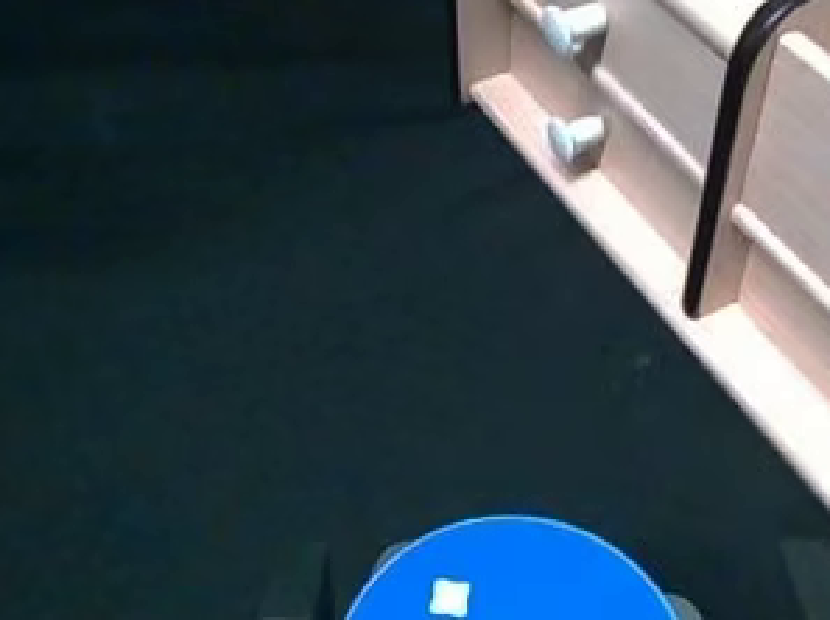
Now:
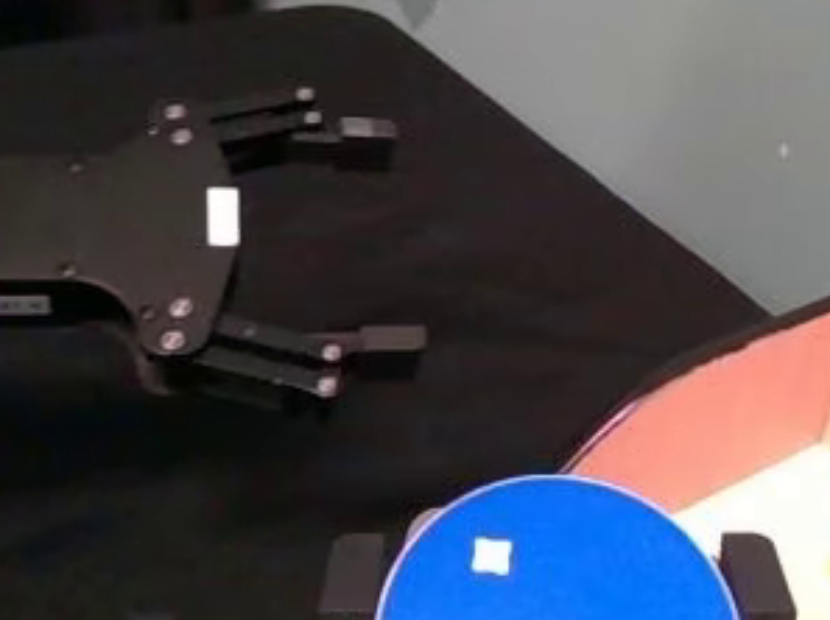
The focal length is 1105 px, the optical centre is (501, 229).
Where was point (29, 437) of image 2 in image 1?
out of view
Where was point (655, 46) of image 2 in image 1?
out of view
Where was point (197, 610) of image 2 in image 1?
out of view
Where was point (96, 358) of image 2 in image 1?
out of view
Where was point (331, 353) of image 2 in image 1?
out of view
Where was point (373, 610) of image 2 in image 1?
on the gripper
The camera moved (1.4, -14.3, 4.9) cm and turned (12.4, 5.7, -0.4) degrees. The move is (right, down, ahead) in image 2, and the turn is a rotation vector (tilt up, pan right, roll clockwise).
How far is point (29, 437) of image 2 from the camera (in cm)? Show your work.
Same point in image 1: out of view, so can't triangulate
Depth ≈ 42.3 cm
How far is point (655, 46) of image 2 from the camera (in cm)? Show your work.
Same point in image 1: out of view, so can't triangulate
Depth ≈ 56.9 cm
